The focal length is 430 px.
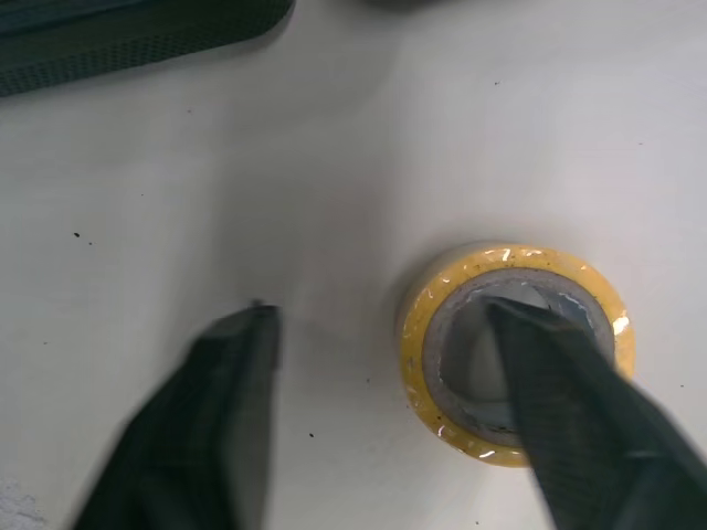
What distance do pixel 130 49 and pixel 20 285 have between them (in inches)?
2.46

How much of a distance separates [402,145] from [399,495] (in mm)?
85

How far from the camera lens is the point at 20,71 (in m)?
0.089

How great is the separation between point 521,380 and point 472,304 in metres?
0.024

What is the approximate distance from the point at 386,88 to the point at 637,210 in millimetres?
67

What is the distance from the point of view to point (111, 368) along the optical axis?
0.353 ft

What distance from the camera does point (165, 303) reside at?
10.6 cm

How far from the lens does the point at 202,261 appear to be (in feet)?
0.347

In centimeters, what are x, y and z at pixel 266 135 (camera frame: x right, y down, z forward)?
(-2.0, -3.0, 10.3)

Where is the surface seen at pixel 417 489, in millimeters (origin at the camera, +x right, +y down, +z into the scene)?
(16, 55, 107)

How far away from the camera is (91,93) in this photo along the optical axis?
10.3 centimetres

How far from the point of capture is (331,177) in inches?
4.10

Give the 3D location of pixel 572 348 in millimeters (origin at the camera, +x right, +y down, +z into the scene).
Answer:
(37, 14, 73)

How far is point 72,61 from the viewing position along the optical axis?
0.295 ft

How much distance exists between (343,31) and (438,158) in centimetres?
3.6

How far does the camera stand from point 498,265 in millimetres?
93

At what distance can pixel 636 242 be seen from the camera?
0.342ft
